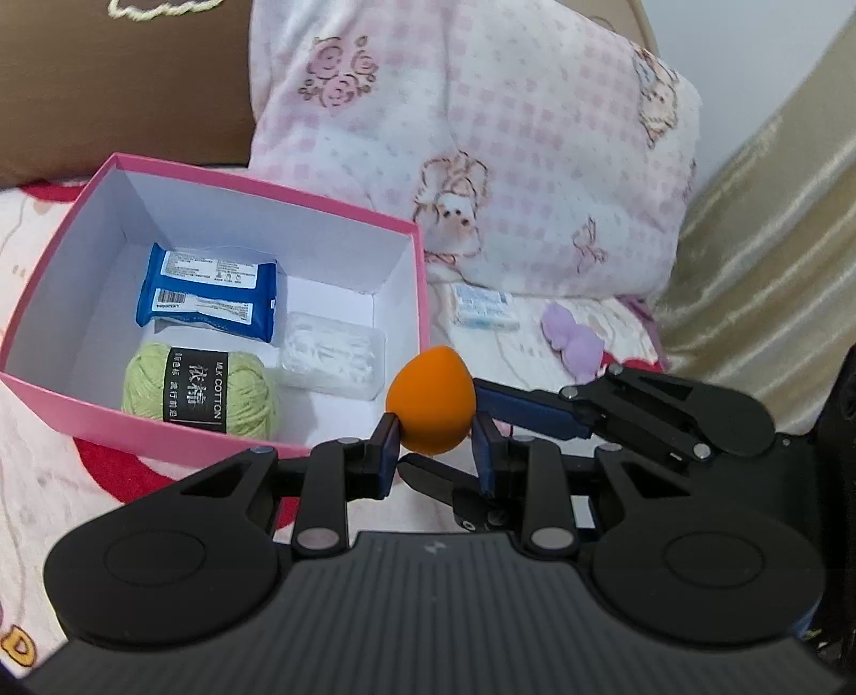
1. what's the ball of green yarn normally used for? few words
Knitting or crocheting
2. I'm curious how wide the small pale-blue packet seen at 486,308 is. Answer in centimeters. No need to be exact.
5
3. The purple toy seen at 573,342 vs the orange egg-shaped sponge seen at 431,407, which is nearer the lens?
orange egg-shaped sponge
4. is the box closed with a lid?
No, it's open
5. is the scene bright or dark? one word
Bright
